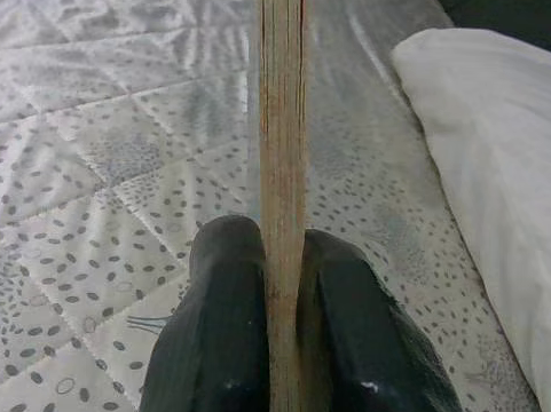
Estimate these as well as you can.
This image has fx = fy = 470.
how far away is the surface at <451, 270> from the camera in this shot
about 20.4 inches
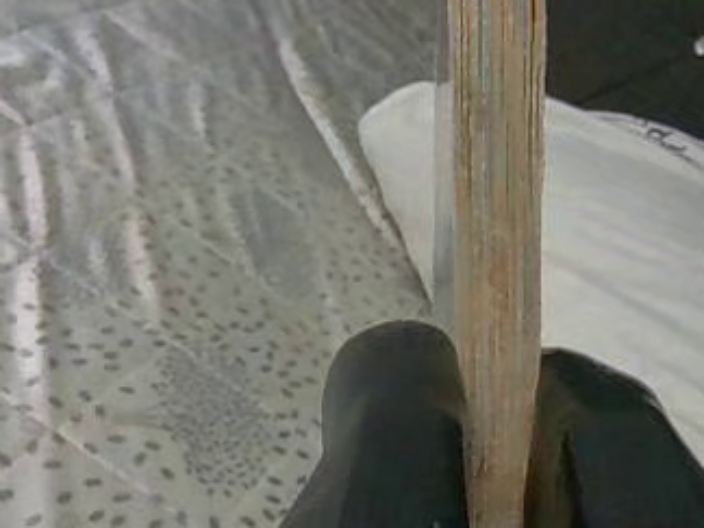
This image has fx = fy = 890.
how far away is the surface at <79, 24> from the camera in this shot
about 29.6 inches
